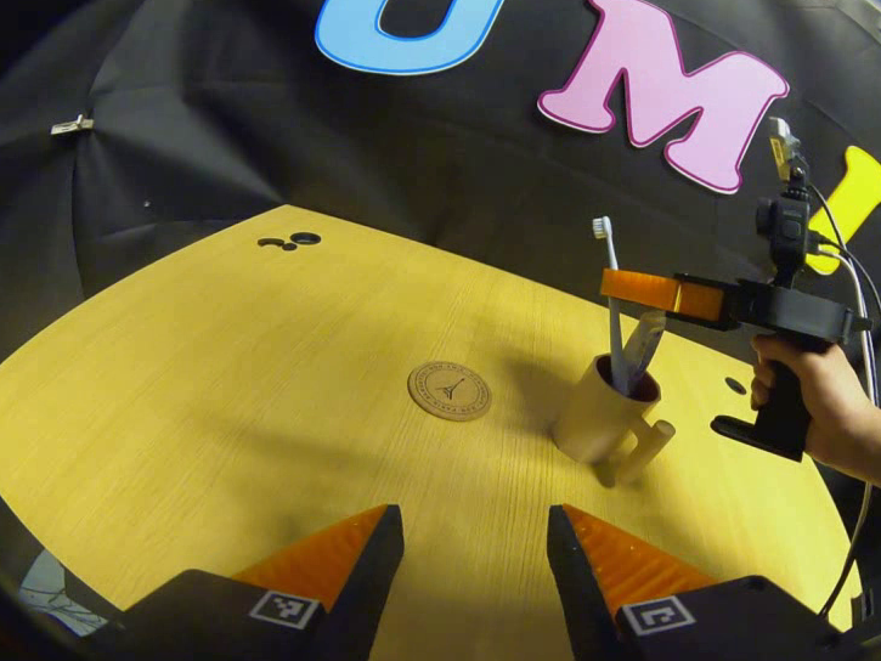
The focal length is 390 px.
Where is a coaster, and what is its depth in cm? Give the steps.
Pixel: (449, 390)
Edge pixels: (408, 383), (491, 399)
Size in pixels = √((491 - 408)² + (399 - 383)²) = 85 px
Physical size ≈ 9.0 cm
Depth = focal length × physical size / size in pixels = 390 × 9.0 / 85 = 41.3 cm
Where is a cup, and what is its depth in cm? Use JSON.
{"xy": [598, 419], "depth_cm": 34.1}
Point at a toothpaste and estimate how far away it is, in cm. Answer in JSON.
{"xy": [643, 334], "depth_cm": 31.6}
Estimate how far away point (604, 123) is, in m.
0.478
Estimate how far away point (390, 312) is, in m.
0.488
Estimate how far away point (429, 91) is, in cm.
47.5
